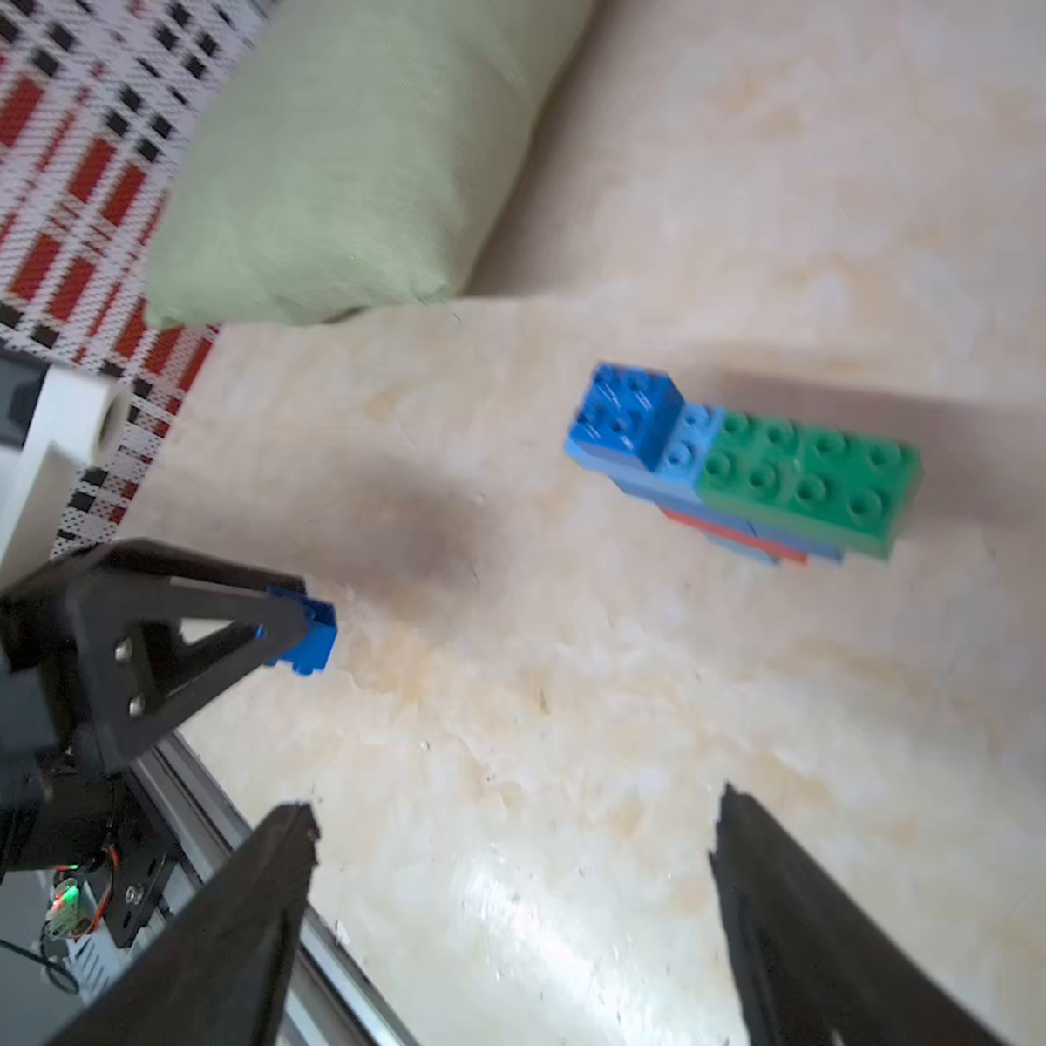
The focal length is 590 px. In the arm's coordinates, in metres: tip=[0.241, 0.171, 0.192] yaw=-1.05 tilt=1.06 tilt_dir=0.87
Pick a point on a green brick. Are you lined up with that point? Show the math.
Green brick: pixel (828, 485)
Where the gripper would land if it went straight down: (754, 855)
Error right in the image ≈ 0.058 m
Error up in the image ≈ 0.099 m
Image right, in the arm's axes = (cos(yaw), sin(yaw)) = (cos(-1.05), sin(-1.05)) = (0.498, -0.867)
Image up, in the arm's axes = (-sin(yaw), cos(yaw)) = (0.867, 0.498)
Move = error right × image right + error up × image up = 0.058 × (0.498, -0.867) + 0.099 × (0.867, 0.498) = (0.115, -0.001) m
New position = tip + move = (0.241, 0.171) + (0.115, -0.001) = (0.356, 0.170) m
Length of the move = √(0.115² + (-0.001)²) = 0.115 m
Lined up (within 0.02 m)? 0.115 ≥ 0.02, so no
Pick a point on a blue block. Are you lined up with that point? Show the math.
Blue block: pixel (631, 404)
Where the gripper would land if it went straight down: (754, 855)
Error right in the image ≈ 0.002 m
Error up in the image ≈ 0.140 m
Image right, in the arm's axes = (cos(yaw), sin(yaw)) = (cos(-1.05), sin(-1.05)) = (0.498, -0.867)
Image up, in the arm's axes = (-sin(yaw), cos(yaw)) = (0.867, 0.498)
Move = error right × image right + error up × image up = 0.002 × (0.498, -0.867) + 0.140 × (0.867, 0.498) = (0.122, 0.068) m
New position = tip + move = (0.241, 0.171) + (0.122, 0.068) = (0.363, 0.239) m
Length of the move = √(0.122² + 0.068²) = 0.140 m
Lined up (within 0.02 m)? 0.140 ≥ 0.02, so no
